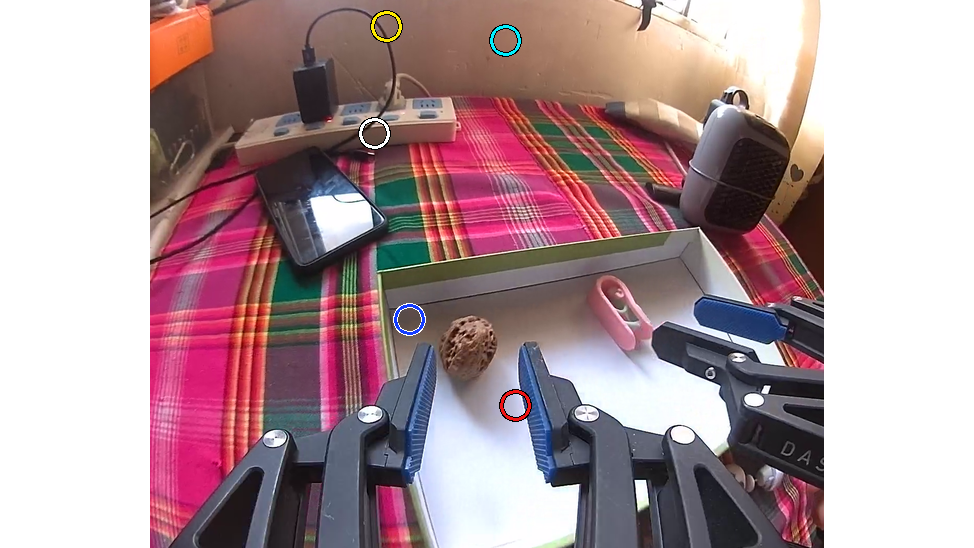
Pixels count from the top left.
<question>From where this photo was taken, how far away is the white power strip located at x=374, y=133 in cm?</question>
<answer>29.3 centimetres</answer>
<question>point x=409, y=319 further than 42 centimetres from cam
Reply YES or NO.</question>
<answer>NO</answer>
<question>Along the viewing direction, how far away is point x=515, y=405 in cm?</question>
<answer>15.8 centimetres</answer>
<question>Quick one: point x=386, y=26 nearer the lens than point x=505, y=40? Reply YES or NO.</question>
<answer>YES</answer>
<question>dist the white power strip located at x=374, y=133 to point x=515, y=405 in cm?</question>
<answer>28.2 centimetres</answer>
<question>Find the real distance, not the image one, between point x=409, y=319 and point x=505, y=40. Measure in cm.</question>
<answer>43.0 centimetres</answer>
